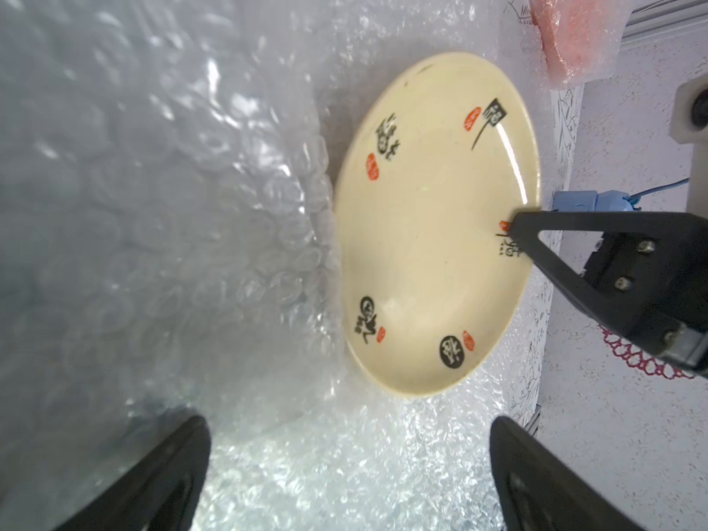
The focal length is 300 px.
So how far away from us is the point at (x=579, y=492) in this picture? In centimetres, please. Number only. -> 6.4
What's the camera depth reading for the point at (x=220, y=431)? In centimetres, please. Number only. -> 8.7
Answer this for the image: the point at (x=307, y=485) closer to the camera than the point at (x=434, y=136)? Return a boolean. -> True
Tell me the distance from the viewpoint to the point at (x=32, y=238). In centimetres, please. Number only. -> 6.2
